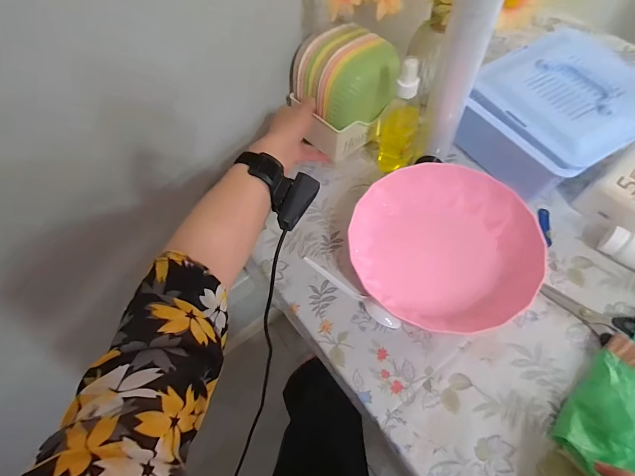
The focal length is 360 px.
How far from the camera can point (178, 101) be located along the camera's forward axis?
459 millimetres

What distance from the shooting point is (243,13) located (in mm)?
470

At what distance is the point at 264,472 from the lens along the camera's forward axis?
2.035ft

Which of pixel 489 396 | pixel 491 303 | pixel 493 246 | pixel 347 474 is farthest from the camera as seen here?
pixel 347 474

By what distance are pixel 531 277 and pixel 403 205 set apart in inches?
7.64

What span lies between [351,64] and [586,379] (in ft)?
1.573

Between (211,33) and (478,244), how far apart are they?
458 mm

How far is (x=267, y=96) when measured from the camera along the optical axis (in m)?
0.555

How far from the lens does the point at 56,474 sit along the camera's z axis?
0.202 m

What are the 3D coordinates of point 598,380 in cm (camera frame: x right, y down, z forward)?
(31.6, 16.0, 40.1)

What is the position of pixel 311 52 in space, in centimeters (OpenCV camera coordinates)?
(-0.8, -26.1, 50.3)

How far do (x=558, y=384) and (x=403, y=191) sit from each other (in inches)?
12.18

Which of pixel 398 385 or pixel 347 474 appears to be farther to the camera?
pixel 347 474

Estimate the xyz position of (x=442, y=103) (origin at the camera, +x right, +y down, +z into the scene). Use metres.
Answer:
(0.169, -0.182, 0.482)

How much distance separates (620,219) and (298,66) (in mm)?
495

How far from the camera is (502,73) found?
501mm

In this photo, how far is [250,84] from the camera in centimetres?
52.5

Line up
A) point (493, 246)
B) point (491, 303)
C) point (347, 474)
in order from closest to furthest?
1. point (491, 303)
2. point (493, 246)
3. point (347, 474)

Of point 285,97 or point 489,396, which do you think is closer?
point 489,396

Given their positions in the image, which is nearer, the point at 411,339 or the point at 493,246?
the point at 411,339

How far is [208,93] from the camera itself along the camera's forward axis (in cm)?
48.5

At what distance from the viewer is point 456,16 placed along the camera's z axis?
0.387m

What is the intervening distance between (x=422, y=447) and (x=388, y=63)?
493mm
